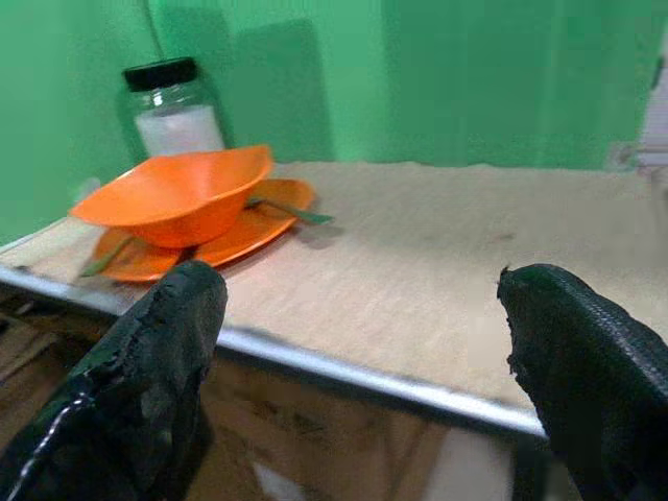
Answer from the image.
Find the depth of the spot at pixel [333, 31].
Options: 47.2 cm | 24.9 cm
47.2 cm
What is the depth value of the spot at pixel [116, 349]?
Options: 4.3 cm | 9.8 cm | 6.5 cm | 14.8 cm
6.5 cm
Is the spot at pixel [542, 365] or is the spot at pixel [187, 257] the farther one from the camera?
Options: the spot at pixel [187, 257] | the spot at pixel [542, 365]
the spot at pixel [187, 257]
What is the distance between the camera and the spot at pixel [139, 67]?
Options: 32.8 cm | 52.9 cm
52.9 cm
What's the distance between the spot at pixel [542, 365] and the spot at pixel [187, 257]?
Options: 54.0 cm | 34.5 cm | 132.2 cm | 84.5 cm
34.5 cm
